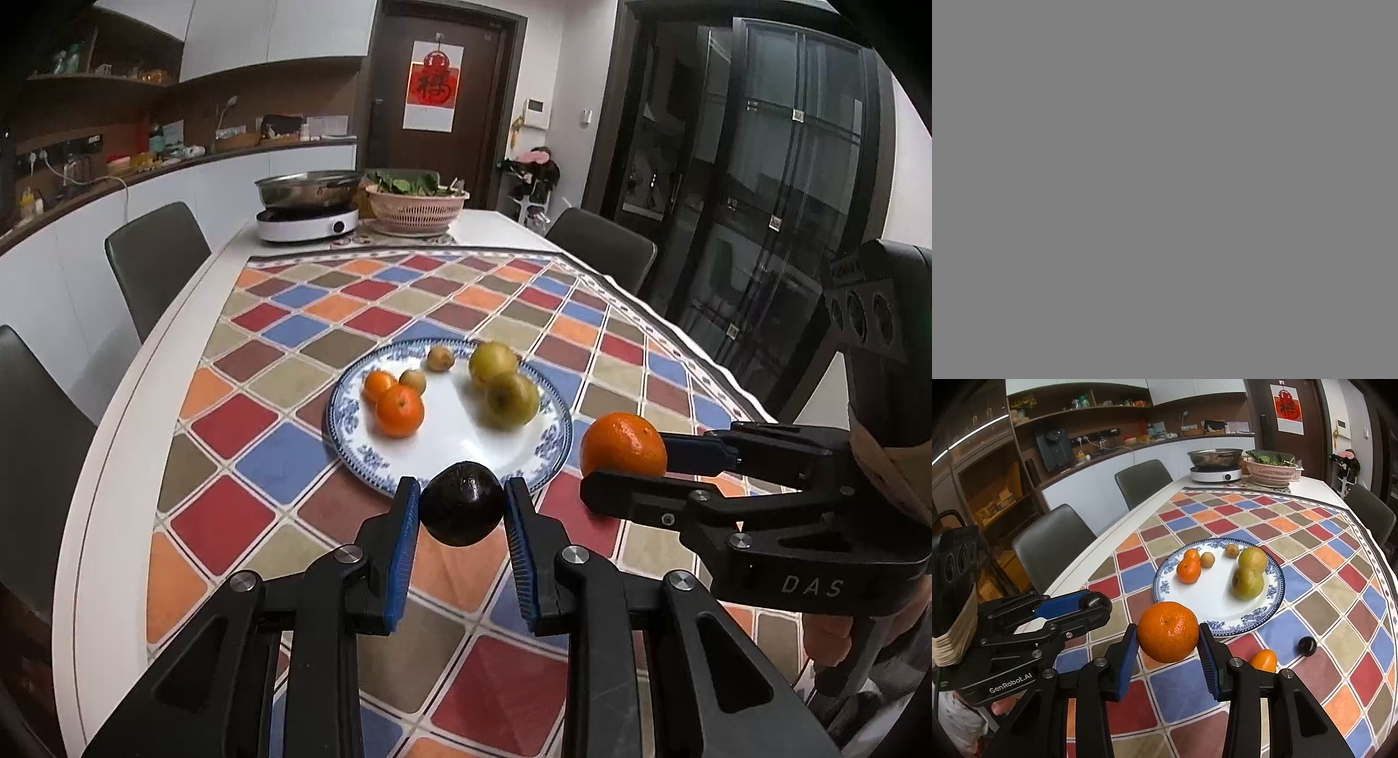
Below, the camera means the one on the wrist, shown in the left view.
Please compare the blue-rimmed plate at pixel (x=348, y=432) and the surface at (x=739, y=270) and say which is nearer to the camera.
The blue-rimmed plate at pixel (x=348, y=432).
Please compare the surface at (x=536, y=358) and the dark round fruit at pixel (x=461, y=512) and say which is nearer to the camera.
The dark round fruit at pixel (x=461, y=512).
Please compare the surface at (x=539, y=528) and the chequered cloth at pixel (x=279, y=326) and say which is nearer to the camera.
The surface at (x=539, y=528).
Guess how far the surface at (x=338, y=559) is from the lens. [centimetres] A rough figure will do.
7 centimetres.
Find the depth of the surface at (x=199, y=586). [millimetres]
157 millimetres.
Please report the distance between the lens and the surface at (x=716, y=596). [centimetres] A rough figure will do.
7 centimetres.
